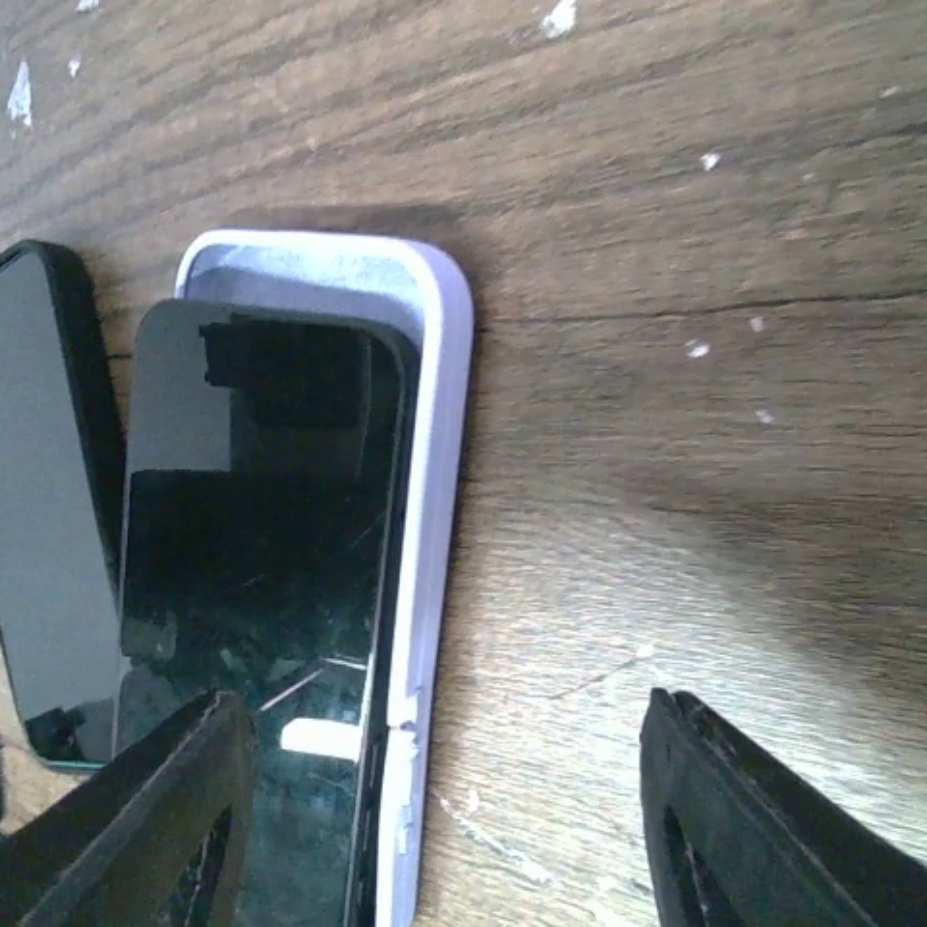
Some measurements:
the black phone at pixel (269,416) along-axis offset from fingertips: 0.07 m
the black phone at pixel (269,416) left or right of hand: left
